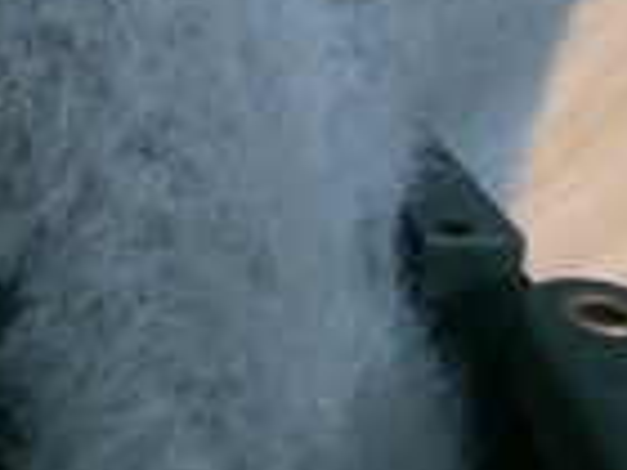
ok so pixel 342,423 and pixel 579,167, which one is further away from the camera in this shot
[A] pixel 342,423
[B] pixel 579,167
B
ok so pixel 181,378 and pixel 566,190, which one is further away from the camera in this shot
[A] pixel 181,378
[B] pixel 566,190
B
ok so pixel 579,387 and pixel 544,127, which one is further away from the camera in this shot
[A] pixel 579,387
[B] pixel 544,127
B
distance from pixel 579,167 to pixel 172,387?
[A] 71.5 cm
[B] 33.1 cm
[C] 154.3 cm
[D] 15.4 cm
B
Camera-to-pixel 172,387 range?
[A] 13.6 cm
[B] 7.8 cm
B
